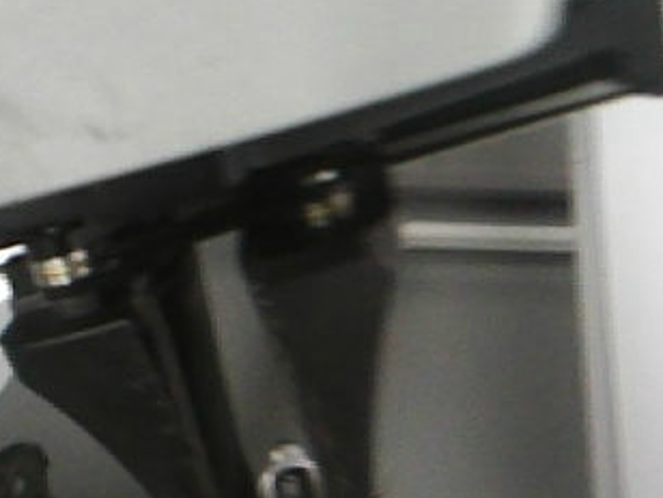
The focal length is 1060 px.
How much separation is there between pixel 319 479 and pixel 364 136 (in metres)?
0.070

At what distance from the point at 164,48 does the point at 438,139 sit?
0.089 meters

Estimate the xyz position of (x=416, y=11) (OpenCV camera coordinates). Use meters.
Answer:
(0.007, -0.021, 0.093)

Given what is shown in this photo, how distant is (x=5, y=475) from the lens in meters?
0.104

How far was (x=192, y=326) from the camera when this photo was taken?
18.1cm

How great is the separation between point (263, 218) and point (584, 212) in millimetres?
432

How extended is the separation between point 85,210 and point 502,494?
1118 mm

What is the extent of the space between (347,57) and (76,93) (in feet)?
0.078

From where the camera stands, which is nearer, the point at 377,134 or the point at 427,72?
the point at 427,72

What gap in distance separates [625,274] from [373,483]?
368 millimetres

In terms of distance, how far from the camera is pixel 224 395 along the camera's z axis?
0.194 meters

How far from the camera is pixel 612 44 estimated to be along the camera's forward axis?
0.565 ft

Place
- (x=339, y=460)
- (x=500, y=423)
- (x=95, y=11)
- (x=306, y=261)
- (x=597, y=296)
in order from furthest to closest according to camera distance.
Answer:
1. (x=500, y=423)
2. (x=597, y=296)
3. (x=339, y=460)
4. (x=306, y=261)
5. (x=95, y=11)

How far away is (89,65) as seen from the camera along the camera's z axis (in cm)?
8.8

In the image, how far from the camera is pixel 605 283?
541 mm

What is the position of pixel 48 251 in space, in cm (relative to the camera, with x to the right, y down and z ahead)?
(-4.2, 0.0, 15.9)

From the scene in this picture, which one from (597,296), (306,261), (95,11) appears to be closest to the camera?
(95,11)

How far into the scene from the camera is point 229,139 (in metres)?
0.098

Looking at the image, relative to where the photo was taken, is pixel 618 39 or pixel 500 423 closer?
pixel 618 39

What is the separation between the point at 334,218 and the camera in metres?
0.166

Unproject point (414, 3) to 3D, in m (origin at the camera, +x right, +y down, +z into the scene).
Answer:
(0.007, -0.021, 0.092)

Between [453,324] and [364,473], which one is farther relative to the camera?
[453,324]

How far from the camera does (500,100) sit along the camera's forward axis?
0.173 m
